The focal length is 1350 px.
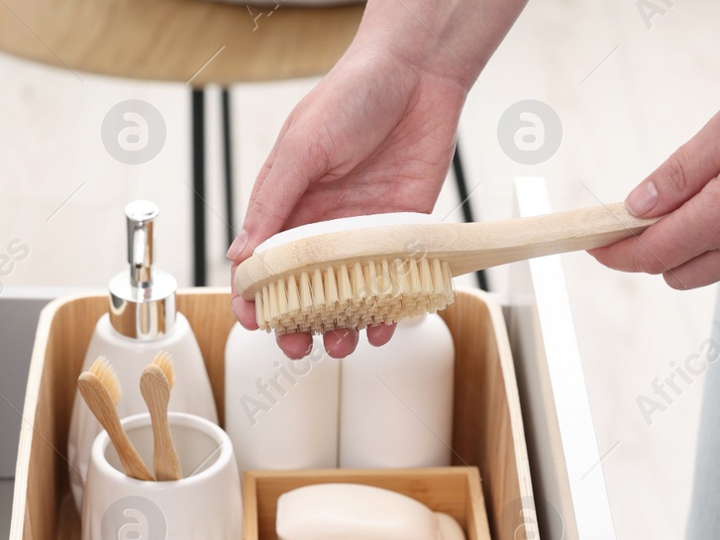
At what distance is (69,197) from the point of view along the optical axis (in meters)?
1.99

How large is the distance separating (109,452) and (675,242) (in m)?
0.27

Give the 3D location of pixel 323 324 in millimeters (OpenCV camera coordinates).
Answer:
(-16, 23, 577)

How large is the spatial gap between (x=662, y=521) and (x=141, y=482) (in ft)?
3.15

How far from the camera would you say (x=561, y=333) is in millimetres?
662

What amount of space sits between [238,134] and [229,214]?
2.40ft

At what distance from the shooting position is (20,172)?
6.70ft

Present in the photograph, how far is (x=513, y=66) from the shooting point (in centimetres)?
231

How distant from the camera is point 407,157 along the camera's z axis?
2.36 feet

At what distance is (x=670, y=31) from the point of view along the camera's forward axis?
247cm

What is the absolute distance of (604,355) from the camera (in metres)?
1.70

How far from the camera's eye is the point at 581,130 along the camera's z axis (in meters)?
2.16

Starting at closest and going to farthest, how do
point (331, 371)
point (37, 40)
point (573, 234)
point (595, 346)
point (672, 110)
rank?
1. point (573, 234)
2. point (331, 371)
3. point (37, 40)
4. point (595, 346)
5. point (672, 110)

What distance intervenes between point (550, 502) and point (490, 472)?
2.6 inches

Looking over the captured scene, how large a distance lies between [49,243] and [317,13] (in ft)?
2.47

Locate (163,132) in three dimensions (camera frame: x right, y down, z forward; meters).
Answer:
(-0.30, -0.21, 2.10)

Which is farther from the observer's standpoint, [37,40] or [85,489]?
[37,40]

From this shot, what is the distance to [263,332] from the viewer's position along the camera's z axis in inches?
26.2

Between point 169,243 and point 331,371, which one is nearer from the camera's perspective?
point 331,371

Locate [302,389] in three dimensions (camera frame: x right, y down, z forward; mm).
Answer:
(-29, 60, 676)

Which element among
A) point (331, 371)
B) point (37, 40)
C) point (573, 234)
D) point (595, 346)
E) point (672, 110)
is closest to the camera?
point (573, 234)

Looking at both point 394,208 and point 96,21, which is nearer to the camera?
point 394,208

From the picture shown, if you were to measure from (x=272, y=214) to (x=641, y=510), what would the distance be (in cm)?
94
